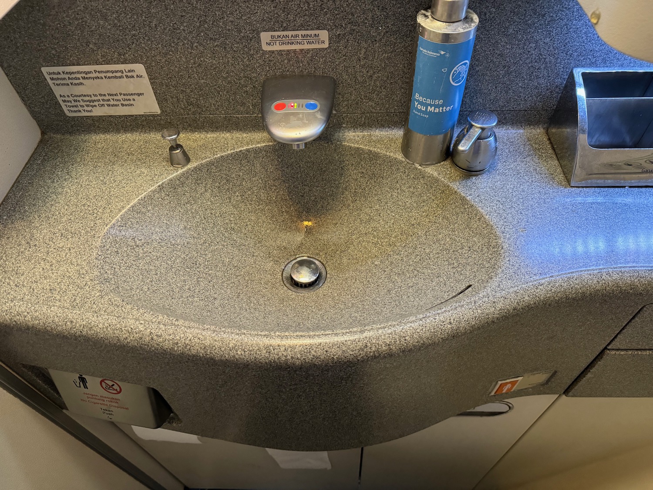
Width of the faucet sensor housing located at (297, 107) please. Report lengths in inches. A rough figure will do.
3 inches, roughly.
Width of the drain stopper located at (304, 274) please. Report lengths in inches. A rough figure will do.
2 inches, roughly.
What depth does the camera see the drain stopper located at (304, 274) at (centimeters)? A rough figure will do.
It's about 61 centimeters away.
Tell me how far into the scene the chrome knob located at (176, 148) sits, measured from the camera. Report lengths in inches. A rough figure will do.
23 inches, roughly.
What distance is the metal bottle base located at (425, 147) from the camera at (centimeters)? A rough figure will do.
The camera is 57 centimeters from the metal bottle base located at (425, 147).
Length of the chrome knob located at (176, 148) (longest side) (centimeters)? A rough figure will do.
Looks like 4 centimeters.
